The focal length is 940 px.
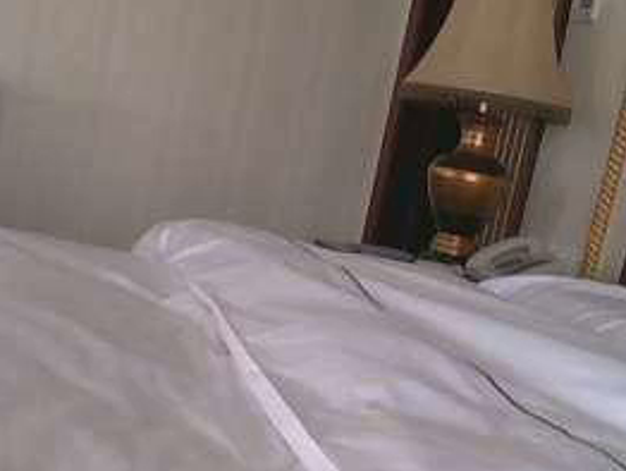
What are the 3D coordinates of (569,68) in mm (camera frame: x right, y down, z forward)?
(670, -436, 2559)

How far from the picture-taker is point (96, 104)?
3460 mm

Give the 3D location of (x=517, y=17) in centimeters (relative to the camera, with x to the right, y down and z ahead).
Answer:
(48.8, -52.1, 234.8)

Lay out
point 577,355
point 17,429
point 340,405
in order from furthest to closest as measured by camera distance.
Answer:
1. point 577,355
2. point 340,405
3. point 17,429

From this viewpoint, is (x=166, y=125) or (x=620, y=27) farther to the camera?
(x=166, y=125)

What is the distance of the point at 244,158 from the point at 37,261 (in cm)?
245.0

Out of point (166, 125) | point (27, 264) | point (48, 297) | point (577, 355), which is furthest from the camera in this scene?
point (166, 125)

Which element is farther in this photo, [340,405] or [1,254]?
[1,254]

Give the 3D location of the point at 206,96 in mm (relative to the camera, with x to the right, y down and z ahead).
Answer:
(-406, -521, 3567)

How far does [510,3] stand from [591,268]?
0.67m

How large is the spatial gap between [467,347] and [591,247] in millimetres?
1486

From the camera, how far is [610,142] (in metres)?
2.31

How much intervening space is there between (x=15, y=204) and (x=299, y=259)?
2479 millimetres

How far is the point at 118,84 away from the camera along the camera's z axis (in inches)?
136.71

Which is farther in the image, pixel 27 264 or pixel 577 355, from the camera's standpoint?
pixel 27 264

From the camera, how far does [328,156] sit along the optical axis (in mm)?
3723

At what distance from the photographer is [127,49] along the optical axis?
3.47 meters

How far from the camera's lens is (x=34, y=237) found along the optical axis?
4.972 ft

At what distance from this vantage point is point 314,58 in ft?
11.99

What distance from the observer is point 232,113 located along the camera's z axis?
3.60m

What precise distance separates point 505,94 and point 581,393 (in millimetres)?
1605

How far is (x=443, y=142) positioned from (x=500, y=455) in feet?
10.27

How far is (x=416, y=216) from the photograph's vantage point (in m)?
3.70
